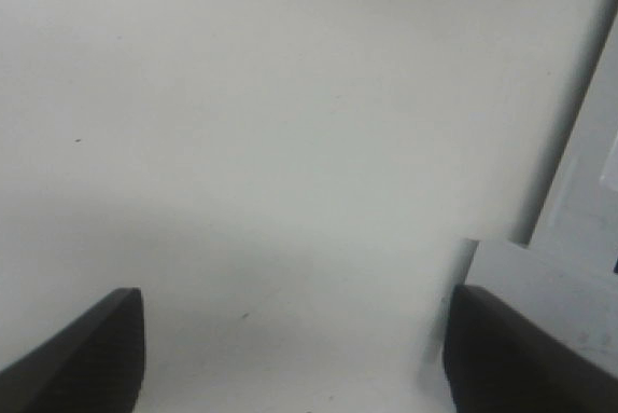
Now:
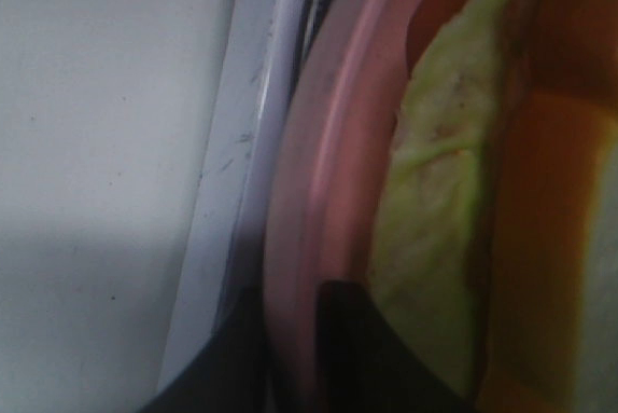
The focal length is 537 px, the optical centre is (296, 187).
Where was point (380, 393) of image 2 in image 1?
on the gripper
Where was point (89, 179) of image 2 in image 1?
[553, 12]
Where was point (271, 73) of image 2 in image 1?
out of view
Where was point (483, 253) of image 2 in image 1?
out of view
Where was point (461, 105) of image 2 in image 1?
out of view
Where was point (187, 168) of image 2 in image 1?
[594, 16]
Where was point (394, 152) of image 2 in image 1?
out of view
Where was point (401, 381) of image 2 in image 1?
on the gripper
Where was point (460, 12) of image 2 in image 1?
out of view
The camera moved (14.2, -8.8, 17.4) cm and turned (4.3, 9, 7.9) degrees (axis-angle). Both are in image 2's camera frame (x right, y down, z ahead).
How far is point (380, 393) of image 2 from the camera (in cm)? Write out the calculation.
Match in image 1: it moves with the camera, so can't triangulate
Depth ~ 7.7 cm
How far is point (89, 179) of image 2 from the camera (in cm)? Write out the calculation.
Match in image 1: (553, 12)
Lens distortion: small
Corrected for the turn = (553, 12) rotated by (-4.3, -9, -7.9) degrees = (430, 39)
Disparity in x = 430 - 89 = 341 px
Pixels from centre = 430 - 296 = 134 px
Depth = (focal length * move right - pixels from centre * move ahead) / disparity = (537 * 14.2 - 134 * 17.4) / 341 = (7625.4 - 2331.6) / 341 = 5293.8 / 341 = 15.5 cm
